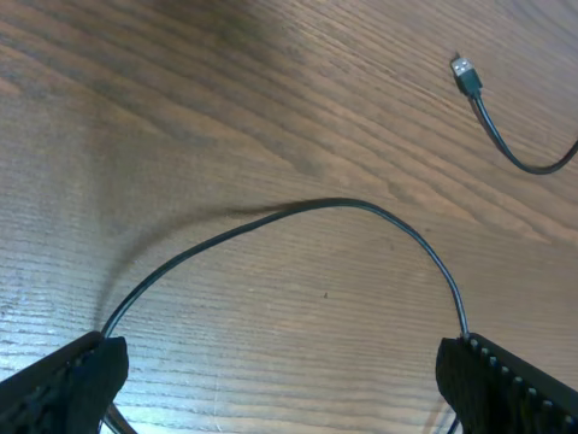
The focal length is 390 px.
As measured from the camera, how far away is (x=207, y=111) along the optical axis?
9.44 inches

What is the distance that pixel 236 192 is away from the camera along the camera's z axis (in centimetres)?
24.9

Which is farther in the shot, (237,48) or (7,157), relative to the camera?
(237,48)

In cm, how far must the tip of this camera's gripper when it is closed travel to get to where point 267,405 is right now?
19.3

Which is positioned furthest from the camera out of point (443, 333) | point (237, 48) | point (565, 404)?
point (443, 333)

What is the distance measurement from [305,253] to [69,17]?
0.643 feet

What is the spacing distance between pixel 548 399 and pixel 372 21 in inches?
11.29

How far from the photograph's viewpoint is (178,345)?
237mm

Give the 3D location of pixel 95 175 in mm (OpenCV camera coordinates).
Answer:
(-107, -23, 215)

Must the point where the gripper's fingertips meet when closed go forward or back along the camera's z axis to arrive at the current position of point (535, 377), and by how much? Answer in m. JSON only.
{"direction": "back", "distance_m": 0.025}

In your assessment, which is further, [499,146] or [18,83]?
[499,146]

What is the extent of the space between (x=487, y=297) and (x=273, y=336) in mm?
208

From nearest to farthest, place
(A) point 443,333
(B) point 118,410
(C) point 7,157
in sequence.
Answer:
(C) point 7,157 → (B) point 118,410 → (A) point 443,333

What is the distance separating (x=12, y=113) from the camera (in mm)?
197

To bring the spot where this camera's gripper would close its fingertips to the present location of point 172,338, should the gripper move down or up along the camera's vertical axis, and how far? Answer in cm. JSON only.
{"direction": "down", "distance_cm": 3.9}

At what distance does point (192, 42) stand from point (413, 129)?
177 mm

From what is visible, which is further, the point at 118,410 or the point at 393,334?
the point at 393,334

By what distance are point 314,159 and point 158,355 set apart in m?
0.161

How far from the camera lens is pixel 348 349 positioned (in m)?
0.290

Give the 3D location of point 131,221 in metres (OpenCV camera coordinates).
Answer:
(-0.090, 0.002, 0.223)

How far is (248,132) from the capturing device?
0.252m

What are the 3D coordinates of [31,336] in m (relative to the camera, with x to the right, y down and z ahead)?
(-0.136, 0.064, 0.204)

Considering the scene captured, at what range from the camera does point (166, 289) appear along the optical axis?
0.764 feet

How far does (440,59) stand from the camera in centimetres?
31.9

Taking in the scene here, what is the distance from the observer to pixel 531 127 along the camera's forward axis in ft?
1.216

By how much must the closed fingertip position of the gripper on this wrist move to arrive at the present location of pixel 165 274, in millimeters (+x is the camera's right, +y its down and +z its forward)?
(-72, 0, 137)

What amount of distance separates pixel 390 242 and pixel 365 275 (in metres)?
0.033
